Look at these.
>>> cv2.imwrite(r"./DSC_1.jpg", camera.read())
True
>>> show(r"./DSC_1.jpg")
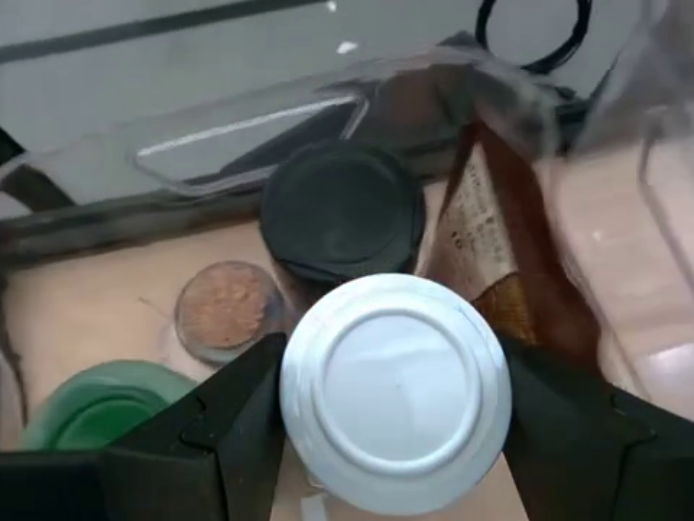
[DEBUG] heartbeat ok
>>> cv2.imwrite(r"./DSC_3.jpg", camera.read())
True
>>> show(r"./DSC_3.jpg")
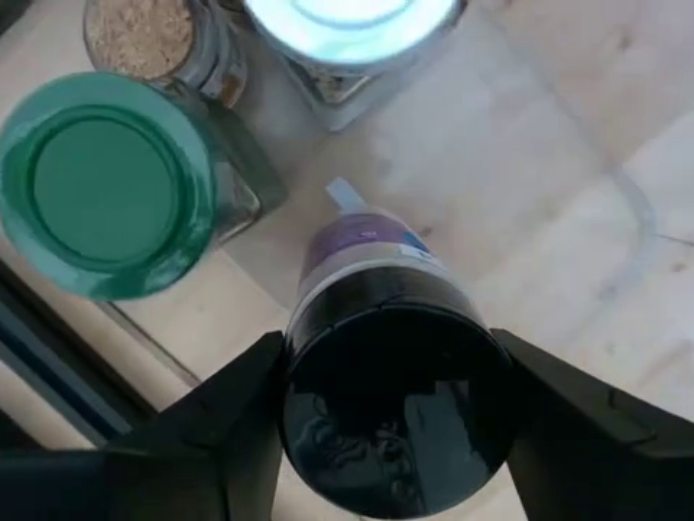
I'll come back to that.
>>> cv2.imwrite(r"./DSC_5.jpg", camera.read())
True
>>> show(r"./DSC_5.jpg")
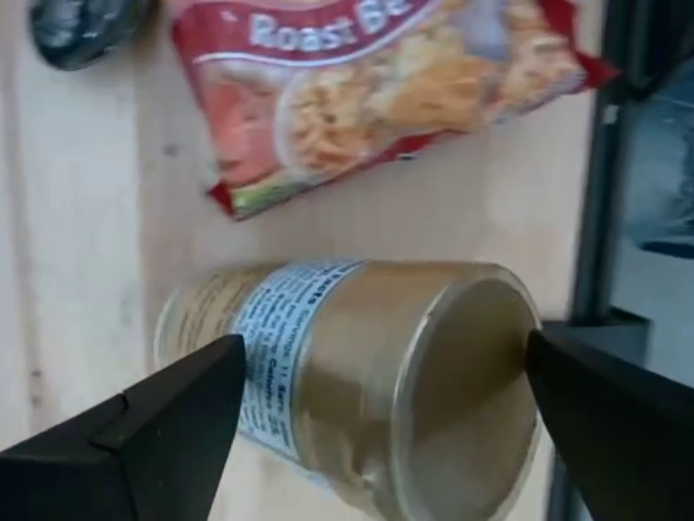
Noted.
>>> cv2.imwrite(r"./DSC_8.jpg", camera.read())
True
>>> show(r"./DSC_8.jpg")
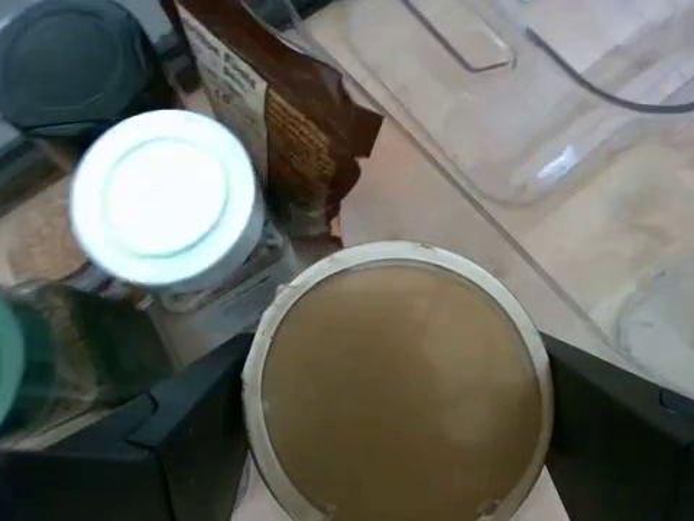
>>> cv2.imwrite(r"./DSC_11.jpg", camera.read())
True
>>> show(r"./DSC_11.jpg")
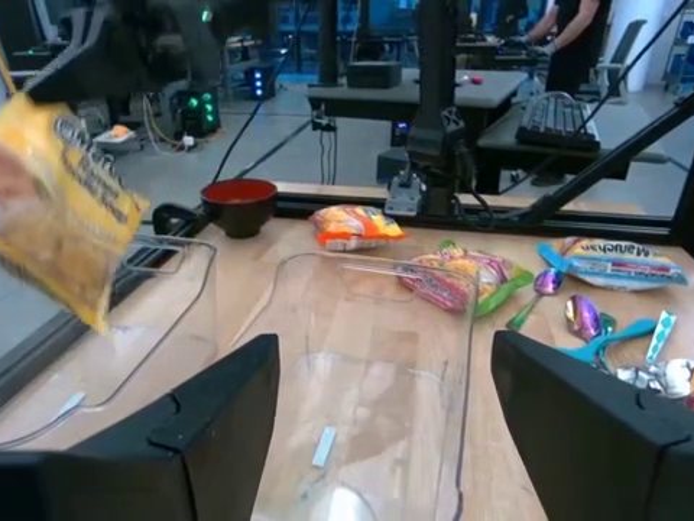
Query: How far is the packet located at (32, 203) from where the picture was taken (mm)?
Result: 296 mm.
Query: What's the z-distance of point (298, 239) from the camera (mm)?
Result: 695 mm.
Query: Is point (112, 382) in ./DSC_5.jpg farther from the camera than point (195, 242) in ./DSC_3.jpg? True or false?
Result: True.
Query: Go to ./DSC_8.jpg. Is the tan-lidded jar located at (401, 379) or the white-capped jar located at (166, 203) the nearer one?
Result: The tan-lidded jar.
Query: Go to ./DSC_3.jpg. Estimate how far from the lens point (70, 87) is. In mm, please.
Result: 80 mm.
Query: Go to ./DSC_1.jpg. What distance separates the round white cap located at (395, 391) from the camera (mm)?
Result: 84 mm.
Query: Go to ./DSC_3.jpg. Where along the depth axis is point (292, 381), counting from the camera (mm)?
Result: 77 mm.
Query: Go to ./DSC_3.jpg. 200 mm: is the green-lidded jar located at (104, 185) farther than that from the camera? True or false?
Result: False.
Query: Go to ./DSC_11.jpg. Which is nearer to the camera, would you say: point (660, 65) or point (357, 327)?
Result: Point (357, 327).
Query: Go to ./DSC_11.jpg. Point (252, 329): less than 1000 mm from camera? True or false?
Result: True.
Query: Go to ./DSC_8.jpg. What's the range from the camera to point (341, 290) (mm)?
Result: 84 mm.
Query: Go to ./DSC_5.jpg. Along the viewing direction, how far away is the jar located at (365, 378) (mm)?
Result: 88 mm.
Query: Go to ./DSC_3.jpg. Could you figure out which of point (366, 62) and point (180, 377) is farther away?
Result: Point (180, 377).
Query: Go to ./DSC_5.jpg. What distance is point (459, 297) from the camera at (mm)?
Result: 91 mm.
